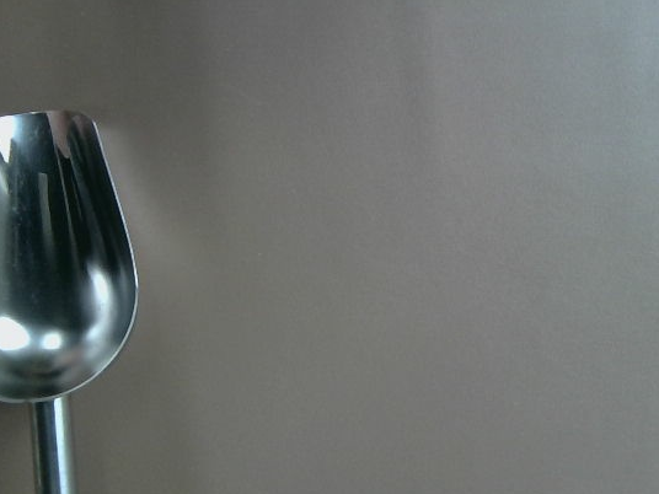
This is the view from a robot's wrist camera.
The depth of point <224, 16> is 30.3 cm.
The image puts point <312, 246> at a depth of 31.6 cm.
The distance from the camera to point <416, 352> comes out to 32.6 cm.
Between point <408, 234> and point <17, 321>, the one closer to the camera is point <17, 321>.
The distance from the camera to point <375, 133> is 31.6 cm.
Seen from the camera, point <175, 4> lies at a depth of 30.0 cm.
